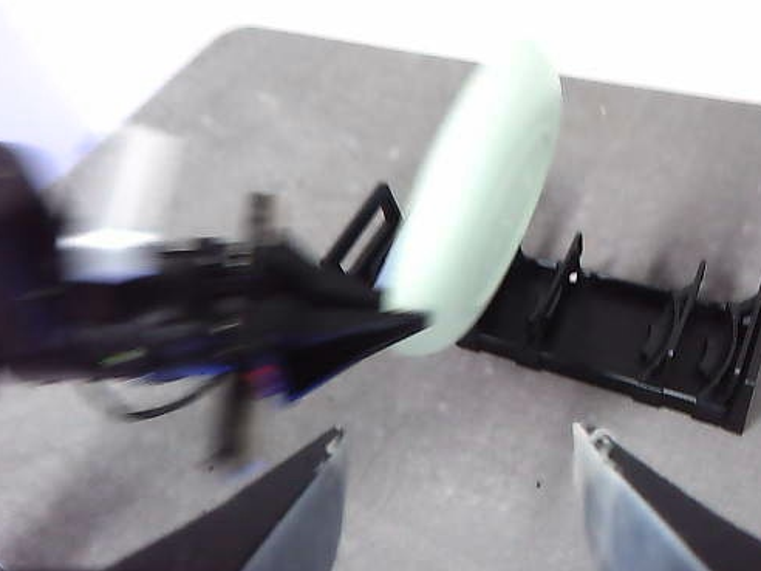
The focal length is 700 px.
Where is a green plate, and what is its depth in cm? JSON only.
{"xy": [477, 195], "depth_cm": 39.9}
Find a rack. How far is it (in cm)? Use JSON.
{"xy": [648, 344], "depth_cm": 62.9}
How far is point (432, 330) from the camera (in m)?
0.42
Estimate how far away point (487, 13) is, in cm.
89.9
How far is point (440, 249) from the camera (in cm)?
39.7
